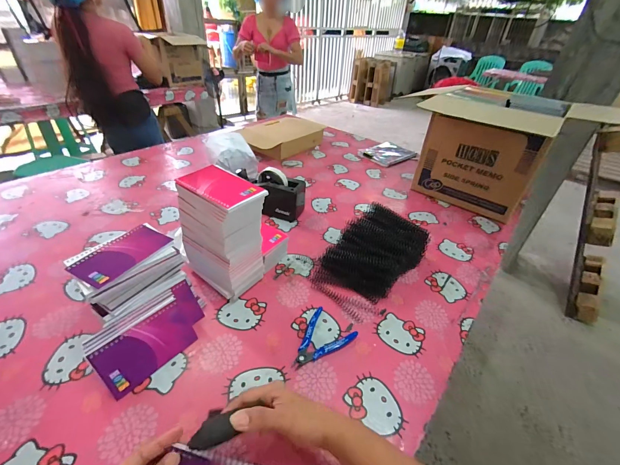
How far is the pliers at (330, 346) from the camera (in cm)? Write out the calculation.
Opposite edges: (295, 362), (357, 331)
Actual size across the line of sight ≈ 11.8 cm
Size in pixels = sqrt((357 - 295)^2 + (362 - 331)^2) = 69 px
Focal length ≈ 290 px
Depth = focal length * actual size / size in pixels = 290 * 11.8 / 69 = 49.6 cm
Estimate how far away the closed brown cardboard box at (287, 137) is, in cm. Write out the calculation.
Opposite edges: (247, 143), (324, 126)
Actual size across the line of sight ≈ 32.9 cm
Size in pixels = sqrt((324 - 247)^2 + (143 - 126)^2) = 79 px
Depth = focal length * actual size / size in pixels = 290 * 32.9 / 79 = 120.8 cm
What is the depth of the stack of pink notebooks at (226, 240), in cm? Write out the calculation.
Opposite edges: (217, 165), (234, 299)
Actual size across the line of sight ≈ 25.3 cm
Size in pixels = sqrt((234 - 217)^2 + (299 - 165)^2) = 135 px
Depth = focal length * actual size / size in pixels = 290 * 25.3 / 135 = 54.3 cm
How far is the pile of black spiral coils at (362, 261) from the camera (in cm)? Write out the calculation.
Opposite edges: (406, 218), (339, 307)
Actual size across the line of sight ≈ 24.1 cm
Size in pixels = sqrt((406 - 339)^2 + (307 - 218)^2) = 111 px
Depth = focal length * actual size / size in pixels = 290 * 24.1 / 111 = 63.0 cm
